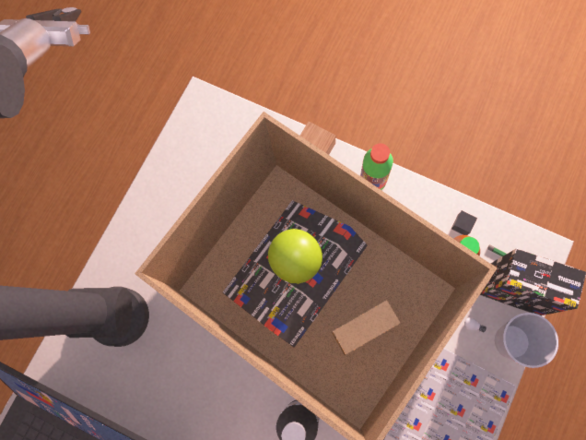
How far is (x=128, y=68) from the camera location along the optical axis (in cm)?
180.5

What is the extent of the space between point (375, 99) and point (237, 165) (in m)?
0.96

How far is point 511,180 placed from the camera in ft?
5.42

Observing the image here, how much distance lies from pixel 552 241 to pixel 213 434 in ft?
2.19

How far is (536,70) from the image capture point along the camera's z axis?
172.7 cm

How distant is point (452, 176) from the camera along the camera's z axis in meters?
1.66

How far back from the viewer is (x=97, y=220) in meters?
1.69

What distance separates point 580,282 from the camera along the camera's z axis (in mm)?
834

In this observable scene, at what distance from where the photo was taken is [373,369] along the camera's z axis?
965mm

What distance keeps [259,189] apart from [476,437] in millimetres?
553

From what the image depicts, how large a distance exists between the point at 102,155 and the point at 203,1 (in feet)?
1.95

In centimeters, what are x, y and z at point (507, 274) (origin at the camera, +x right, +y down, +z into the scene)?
(31.9, 8.1, 85.2)

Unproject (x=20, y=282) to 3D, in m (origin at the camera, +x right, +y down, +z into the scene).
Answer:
(-0.786, 0.181, 1.662)

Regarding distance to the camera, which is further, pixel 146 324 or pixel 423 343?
pixel 146 324

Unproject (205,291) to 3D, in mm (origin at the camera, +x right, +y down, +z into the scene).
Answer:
(-155, 126, 1012)

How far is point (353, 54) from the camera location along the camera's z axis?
5.818 ft

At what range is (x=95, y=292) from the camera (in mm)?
889

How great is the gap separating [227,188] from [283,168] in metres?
0.18

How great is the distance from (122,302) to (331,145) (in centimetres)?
44.6
